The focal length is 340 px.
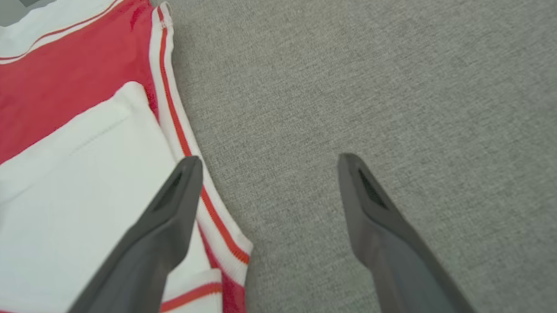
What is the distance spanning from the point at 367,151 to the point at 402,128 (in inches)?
0.71

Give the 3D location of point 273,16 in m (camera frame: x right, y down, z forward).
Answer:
(-0.003, -0.084, 0.203)

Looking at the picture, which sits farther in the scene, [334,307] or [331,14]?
[331,14]

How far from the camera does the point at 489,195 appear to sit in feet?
0.42

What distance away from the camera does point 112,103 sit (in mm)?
185

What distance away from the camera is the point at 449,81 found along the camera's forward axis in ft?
0.50

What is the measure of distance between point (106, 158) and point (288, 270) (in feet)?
0.35

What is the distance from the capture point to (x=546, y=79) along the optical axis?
0.14 m

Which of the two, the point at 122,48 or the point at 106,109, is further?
the point at 122,48

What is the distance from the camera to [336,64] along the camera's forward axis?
173 mm

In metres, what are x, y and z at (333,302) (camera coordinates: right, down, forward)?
(0.019, 0.052, 0.126)

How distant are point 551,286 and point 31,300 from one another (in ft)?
0.64

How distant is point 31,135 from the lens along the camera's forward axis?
19.2 cm

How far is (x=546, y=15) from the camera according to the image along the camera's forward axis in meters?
0.16

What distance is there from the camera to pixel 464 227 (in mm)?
127

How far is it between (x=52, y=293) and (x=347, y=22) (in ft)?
0.63

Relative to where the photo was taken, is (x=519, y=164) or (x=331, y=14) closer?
(x=519, y=164)

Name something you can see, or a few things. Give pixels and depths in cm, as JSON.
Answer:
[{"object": "tee", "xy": [41, 70], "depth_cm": 22.4}]
